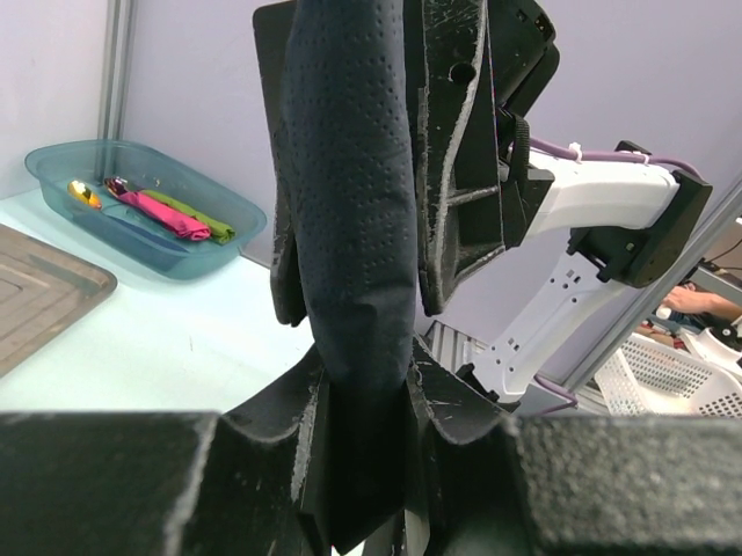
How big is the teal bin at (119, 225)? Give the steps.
Actual size ≈ 35.6 cm
Edge pixels: (44, 148), (236, 254)
Apparent size = √((236 − 44)² + (254 − 148)²) = 219 px
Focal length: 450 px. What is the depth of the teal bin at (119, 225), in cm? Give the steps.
Distance = focal length × actual size ÷ apparent size = 450 × 35.6 ÷ 219 = 73.2 cm
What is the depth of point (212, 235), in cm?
83.7
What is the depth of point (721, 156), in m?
0.683
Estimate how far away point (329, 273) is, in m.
0.101
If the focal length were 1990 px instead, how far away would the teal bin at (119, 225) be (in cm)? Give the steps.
Distance = focal length × actual size ÷ apparent size = 1990 × 35.6 ÷ 219 = 323.5 cm
